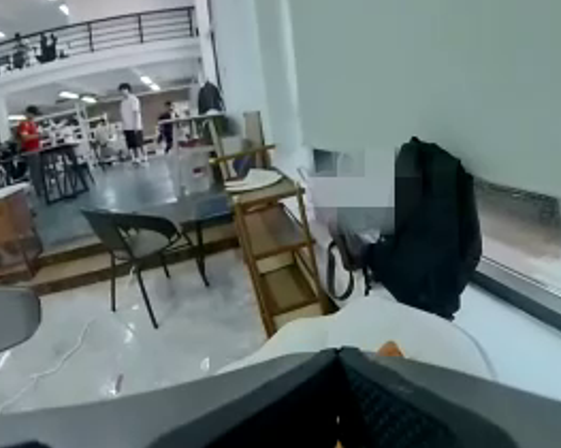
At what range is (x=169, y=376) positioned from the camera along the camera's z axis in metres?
1.350

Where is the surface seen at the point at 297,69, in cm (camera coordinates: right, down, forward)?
(7.4, -85.9, 168.4)

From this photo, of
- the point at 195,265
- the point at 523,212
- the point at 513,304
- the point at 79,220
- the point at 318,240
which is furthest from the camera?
the point at 79,220

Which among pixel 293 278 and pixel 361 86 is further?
pixel 293 278

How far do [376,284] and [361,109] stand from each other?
0.660 meters

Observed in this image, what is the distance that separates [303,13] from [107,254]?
2.208 meters

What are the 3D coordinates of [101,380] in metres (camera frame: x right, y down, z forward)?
(-0.820, 0.704, 1.358)

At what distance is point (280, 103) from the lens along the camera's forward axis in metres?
1.780

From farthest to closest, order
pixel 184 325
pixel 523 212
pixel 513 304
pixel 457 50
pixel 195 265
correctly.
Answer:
1. pixel 195 265
2. pixel 184 325
3. pixel 523 212
4. pixel 513 304
5. pixel 457 50

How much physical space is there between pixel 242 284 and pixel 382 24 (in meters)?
1.591

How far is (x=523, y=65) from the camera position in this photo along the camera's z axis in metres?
0.502

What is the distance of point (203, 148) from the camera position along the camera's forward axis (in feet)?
9.762

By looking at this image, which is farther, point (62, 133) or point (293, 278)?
point (62, 133)

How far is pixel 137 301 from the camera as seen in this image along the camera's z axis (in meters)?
1.976

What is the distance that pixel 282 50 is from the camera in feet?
5.516

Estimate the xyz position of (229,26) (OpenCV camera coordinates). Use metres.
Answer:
(-0.471, -1.595, 2.401)

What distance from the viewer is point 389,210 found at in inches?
36.97

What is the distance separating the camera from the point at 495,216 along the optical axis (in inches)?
46.04

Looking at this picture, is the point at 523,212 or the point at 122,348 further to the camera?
the point at 122,348

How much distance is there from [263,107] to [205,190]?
1.517 meters

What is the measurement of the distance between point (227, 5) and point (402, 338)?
8.745ft

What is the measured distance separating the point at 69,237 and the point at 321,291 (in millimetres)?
2471

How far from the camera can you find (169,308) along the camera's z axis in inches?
73.15
